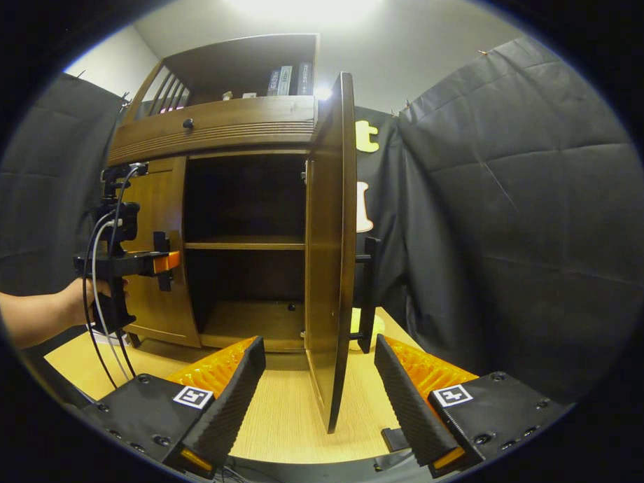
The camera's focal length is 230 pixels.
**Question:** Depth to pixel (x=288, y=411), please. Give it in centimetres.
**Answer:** Depth: 34.6 centimetres.

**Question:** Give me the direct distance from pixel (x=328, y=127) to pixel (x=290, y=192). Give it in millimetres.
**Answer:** They're about 604 millimetres apart.

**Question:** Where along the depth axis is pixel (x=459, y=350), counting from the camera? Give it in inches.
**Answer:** Maybe 30.7 inches.

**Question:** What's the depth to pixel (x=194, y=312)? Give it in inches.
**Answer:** Depth: 19.2 inches.

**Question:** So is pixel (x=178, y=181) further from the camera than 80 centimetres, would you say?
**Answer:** no

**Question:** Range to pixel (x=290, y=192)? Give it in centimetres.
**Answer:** Roughly 80.7 centimetres.

